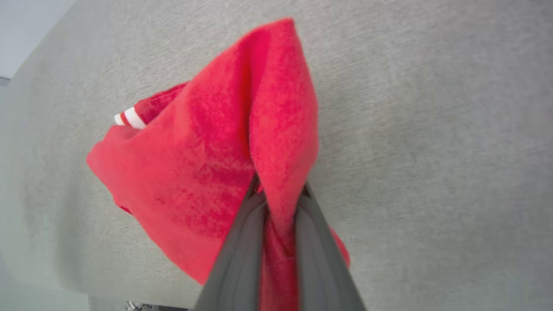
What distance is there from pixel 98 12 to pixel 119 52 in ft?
0.353

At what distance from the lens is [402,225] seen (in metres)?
0.142

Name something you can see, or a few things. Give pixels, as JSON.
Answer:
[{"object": "red shirt", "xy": [203, 168]}]

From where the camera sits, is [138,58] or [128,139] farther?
[138,58]

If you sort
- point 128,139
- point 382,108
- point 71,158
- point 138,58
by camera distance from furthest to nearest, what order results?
point 71,158
point 138,58
point 382,108
point 128,139

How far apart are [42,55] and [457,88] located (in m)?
0.615

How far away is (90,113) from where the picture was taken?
26.4cm

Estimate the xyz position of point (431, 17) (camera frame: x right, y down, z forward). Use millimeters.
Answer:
(101, -88, 132)

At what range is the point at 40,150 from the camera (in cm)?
32.8

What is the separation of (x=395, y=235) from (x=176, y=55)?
24.6 cm

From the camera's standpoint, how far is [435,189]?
13.4cm

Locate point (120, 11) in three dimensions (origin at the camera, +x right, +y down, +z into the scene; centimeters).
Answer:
(-19.6, -18.0, 25.8)

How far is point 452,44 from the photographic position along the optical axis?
0.421 ft

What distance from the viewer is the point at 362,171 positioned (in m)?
0.149

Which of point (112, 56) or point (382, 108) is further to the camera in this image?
point (112, 56)

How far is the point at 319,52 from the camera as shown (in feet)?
0.514

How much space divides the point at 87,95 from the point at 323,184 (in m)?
0.322

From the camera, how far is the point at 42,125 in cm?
32.7
